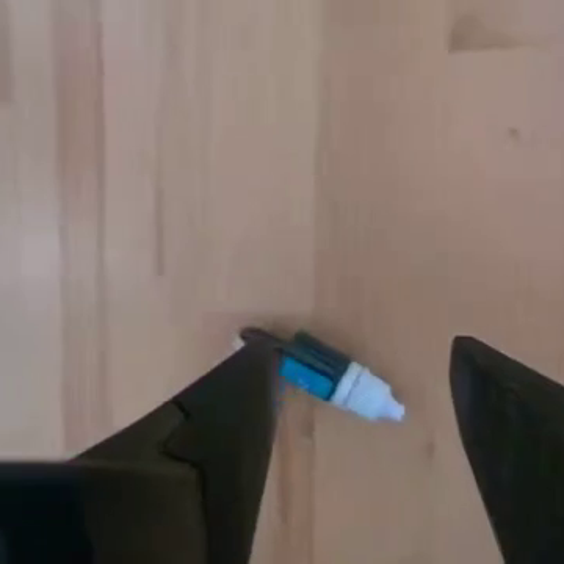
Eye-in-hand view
Question: vertical offset, wrist-cam image, gripper line to the small blue-bodied dropper bottle at <326, 376>
Options: 40 mm up | 40 mm down
Answer: 40 mm down

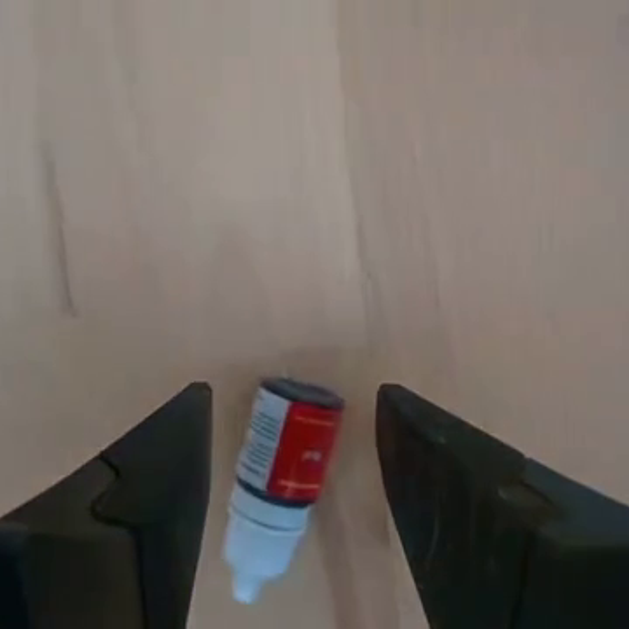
Question: vertical offset, wrist-cam image, gripper line to the red bottle at <287, 458>
Roughly is fine.
Answer: 11 mm down

